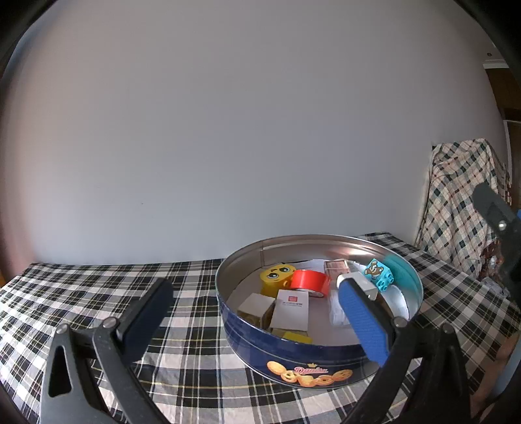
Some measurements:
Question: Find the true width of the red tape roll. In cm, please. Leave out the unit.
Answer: 2.9

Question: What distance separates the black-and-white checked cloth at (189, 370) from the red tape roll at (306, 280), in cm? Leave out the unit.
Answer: 18.1

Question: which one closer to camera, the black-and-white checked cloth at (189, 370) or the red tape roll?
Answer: black-and-white checked cloth

